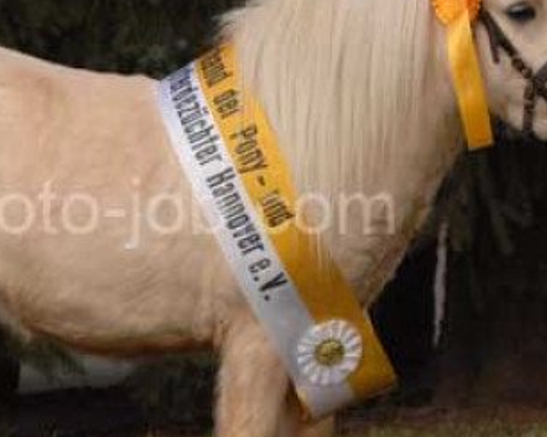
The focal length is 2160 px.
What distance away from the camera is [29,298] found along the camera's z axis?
6493 millimetres

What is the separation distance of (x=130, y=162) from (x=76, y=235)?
271mm

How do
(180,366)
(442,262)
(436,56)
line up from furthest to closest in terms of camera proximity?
(442,262) > (180,366) > (436,56)

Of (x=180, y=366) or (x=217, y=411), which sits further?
(x=180, y=366)

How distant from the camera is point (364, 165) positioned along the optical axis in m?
6.27

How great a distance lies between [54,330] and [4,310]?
201 mm

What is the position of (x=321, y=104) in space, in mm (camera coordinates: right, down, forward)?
(141, -331, 6302)

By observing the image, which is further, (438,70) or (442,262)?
(442,262)

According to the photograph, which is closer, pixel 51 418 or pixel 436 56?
pixel 436 56

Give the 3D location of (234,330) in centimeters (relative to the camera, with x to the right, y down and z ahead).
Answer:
(-11, 33, 630)

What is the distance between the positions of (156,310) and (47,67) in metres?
0.94

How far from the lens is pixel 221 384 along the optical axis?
6320 millimetres

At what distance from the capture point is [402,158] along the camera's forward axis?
6.30 metres

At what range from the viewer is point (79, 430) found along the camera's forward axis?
11538mm

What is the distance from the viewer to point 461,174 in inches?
368

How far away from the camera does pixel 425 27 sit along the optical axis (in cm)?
628

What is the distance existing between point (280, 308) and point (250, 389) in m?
0.25

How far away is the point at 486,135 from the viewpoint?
6.22 meters

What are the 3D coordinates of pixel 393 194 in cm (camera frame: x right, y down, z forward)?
(35, -7, 630)

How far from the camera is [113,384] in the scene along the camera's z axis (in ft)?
43.2

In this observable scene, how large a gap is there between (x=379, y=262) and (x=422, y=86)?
53 centimetres

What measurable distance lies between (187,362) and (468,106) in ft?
13.6

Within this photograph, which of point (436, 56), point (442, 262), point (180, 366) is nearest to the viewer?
point (436, 56)
